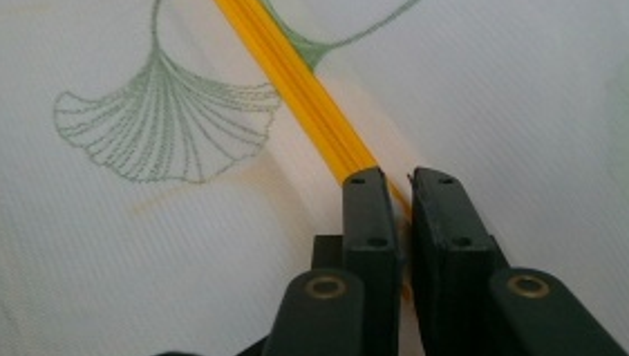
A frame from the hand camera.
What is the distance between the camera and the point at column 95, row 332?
3.9in.

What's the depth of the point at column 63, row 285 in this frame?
4.1in.

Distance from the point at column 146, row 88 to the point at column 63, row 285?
2.3in.

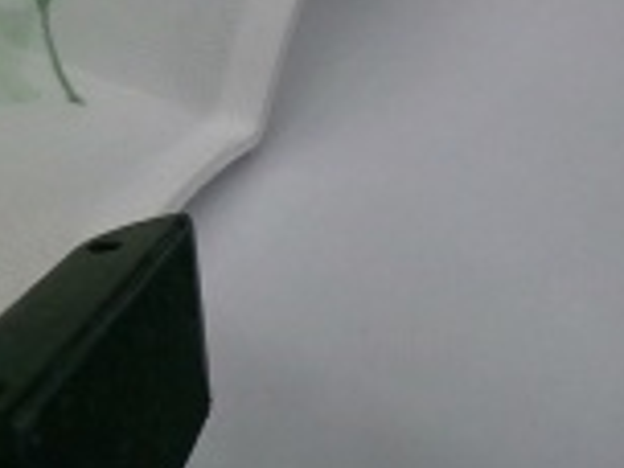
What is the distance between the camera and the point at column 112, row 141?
6.4in.

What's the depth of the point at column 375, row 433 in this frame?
5.5in.

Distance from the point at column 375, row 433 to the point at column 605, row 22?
4.7in.

